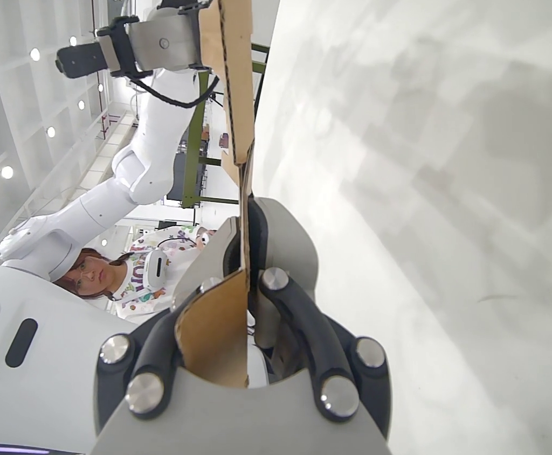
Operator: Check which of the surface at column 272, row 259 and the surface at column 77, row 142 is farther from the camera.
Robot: When the surface at column 272, row 259 and the surface at column 77, row 142 are compared by camera distance, the farther is the surface at column 77, row 142.
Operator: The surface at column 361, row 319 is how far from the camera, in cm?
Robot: The surface at column 361, row 319 sits 27 cm from the camera.
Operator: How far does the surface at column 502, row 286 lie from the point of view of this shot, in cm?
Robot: The surface at column 502, row 286 has a depth from the camera of 15 cm.
